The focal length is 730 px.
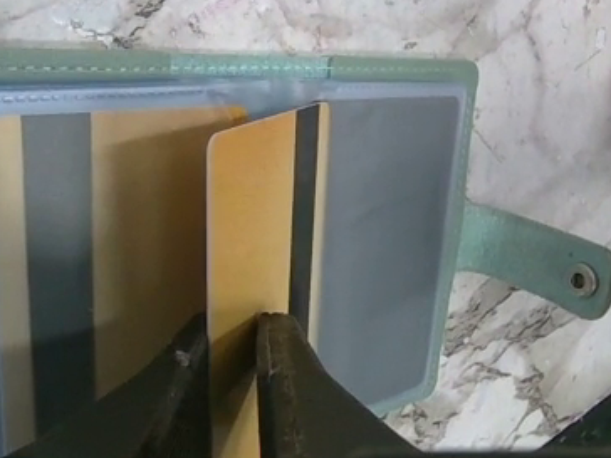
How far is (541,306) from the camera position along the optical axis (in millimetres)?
276

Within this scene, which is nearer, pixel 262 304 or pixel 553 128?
pixel 262 304

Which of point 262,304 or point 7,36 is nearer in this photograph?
point 7,36

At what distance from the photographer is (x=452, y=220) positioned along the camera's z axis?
0.21 metres

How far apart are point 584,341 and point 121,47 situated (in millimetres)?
241

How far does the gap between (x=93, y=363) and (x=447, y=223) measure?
0.11 m

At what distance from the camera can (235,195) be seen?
0.14 meters

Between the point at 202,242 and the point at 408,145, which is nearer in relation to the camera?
the point at 202,242

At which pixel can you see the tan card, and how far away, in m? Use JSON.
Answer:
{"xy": [250, 212], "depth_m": 0.141}

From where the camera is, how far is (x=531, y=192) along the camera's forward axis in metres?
0.25

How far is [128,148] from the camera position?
134 mm

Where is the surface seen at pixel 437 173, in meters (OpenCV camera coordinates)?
(0.036, -0.015, 0.200)

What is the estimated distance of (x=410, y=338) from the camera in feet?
0.70

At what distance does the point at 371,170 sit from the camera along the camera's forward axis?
0.593 ft

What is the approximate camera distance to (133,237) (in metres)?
0.14

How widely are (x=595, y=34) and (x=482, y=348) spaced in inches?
4.49

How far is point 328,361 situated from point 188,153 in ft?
0.24

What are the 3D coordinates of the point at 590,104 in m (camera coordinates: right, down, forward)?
(0.100, -0.044, 0.261)
